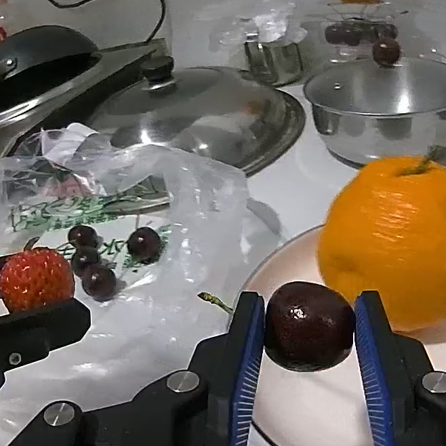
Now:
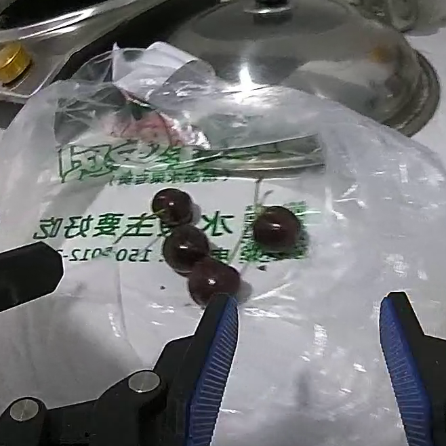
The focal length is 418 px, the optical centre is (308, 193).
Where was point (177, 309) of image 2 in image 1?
hidden
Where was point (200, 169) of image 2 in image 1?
[105, 212]
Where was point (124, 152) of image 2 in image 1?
[55, 206]
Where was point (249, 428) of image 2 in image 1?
[108, 369]
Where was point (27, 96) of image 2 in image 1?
out of view
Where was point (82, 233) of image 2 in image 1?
hidden
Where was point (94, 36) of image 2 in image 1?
[37, 121]
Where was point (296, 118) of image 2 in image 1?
[149, 163]
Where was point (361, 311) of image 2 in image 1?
[168, 280]
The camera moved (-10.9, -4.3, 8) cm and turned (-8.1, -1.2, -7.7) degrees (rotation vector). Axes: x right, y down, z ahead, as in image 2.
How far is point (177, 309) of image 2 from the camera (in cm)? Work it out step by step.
Same point in image 1: hidden, so can't triangulate
Estimated depth: about 21.4 cm
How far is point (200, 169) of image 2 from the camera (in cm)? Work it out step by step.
Same point in image 1: (105, 212)
Lens distortion: too large to triangulate
Estimated depth: about 29.6 cm
